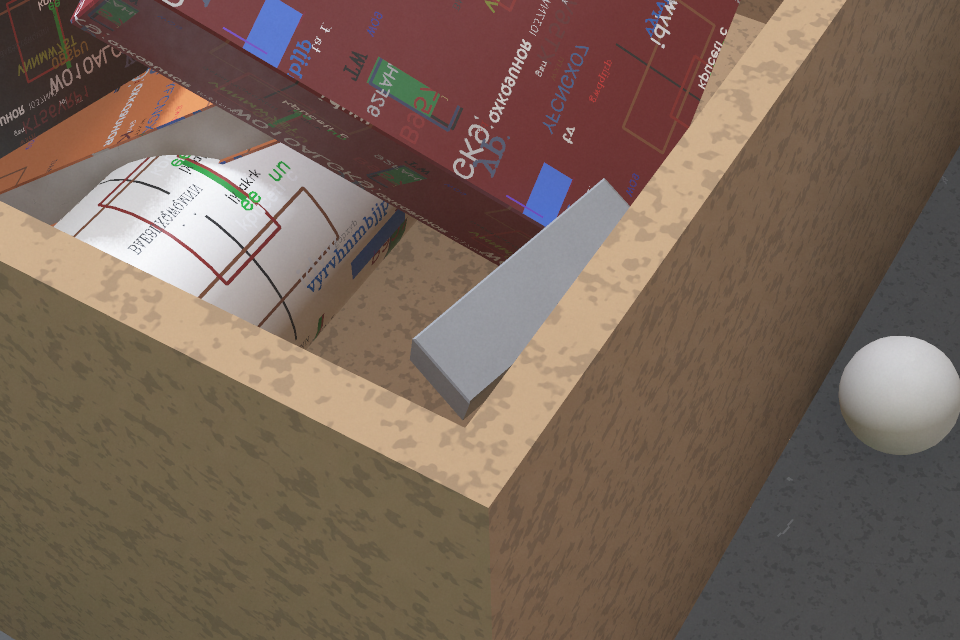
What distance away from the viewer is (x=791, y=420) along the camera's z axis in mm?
503

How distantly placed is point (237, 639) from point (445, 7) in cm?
17.6

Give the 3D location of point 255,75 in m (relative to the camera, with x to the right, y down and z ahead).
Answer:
(-0.059, -0.065, 0.398)

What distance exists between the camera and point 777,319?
1.326 ft

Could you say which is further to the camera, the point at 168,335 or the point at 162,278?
the point at 162,278

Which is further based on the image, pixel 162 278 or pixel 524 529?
pixel 162 278

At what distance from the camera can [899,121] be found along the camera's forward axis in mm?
450

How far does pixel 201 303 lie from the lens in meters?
0.272

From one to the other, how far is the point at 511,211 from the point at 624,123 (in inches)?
1.80

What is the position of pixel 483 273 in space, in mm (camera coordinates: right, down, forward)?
(1, -17, 564)

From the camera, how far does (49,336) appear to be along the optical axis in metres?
0.292

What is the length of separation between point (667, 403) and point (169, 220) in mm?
199

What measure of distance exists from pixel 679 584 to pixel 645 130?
0.133 m

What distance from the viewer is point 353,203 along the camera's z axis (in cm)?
50.0

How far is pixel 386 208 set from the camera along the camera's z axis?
51.4 centimetres

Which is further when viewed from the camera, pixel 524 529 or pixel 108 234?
pixel 108 234

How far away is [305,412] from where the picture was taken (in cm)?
25.6

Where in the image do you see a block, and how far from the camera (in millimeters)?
(512, 303), 391 millimeters
